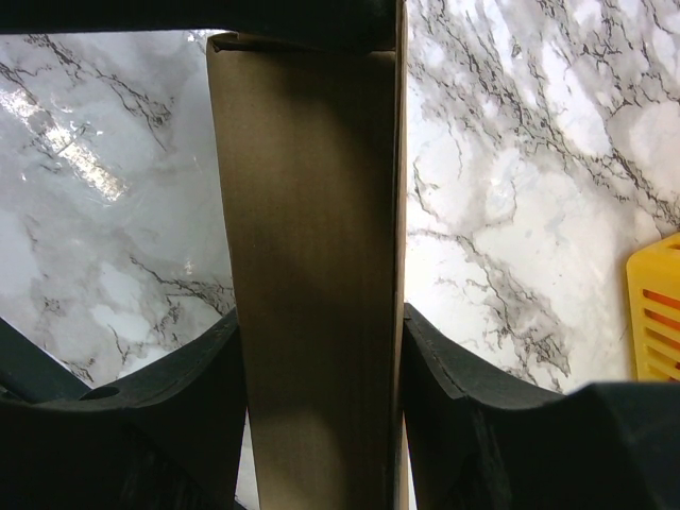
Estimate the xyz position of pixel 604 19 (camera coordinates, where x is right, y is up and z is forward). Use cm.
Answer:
(14.0, 12.8, 22.1)

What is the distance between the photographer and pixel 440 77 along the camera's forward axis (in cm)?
20.8

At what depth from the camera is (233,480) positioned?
11.4 centimetres

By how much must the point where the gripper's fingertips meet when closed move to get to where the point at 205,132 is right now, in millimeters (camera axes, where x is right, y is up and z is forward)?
(-56, 76, 39)

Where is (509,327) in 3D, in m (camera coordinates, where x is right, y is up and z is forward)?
(0.104, -0.044, 0.258)

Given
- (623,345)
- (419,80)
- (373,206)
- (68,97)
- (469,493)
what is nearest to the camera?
(469,493)

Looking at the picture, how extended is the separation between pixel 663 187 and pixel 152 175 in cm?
29.8

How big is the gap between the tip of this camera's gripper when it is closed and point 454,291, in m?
0.116

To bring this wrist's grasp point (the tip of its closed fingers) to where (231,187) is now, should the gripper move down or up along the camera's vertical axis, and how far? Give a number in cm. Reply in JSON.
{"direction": "up", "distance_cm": 3.8}

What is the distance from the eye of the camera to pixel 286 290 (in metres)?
0.116

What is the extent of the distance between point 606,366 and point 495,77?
0.212 meters

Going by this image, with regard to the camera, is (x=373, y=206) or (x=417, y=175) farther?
(x=417, y=175)

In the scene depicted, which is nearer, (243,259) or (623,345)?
(243,259)

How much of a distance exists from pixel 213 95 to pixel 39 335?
0.162 m

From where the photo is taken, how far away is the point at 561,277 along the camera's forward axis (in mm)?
258

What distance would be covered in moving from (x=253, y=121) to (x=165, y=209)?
10.9 cm

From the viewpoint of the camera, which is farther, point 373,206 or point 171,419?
point 373,206

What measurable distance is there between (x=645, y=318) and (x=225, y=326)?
10.18 inches

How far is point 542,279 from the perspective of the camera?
0.837 feet

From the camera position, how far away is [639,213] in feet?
0.855

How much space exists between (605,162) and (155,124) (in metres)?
0.246

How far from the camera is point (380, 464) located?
13.3 cm

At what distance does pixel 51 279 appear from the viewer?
0.187m

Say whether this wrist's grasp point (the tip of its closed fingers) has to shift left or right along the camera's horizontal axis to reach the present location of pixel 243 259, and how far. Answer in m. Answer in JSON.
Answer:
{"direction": "left", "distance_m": 0.021}

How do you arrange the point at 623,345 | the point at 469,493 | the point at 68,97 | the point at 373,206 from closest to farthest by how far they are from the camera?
the point at 469,493 → the point at 373,206 → the point at 68,97 → the point at 623,345

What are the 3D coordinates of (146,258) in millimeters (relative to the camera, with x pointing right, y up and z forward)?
(-93, -1, 195)

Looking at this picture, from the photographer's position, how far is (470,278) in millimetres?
242
